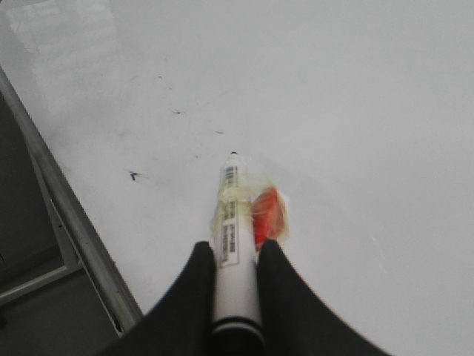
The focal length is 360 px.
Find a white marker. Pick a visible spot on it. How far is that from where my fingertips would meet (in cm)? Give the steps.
Where the fingertips would meet: pixel (241, 268), depth ≈ 11.7 cm
White marker: pixel (235, 318), depth ≈ 8.8 cm
Forward = object depth - fingertip depth = 8.8 - 11.7 = -2.9 cm
Right of the fingertips ≈ -0.2 cm
Down from the fingertips ≈ 0.4 cm
Distance = sqrt(forward^2 + right^2 + down^2) = sqrt((-2.9)^2 + (-0.2)^2 + 0.4^2) = 2.9 cm
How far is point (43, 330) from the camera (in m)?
1.167
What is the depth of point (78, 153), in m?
0.385
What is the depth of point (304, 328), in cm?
6.9
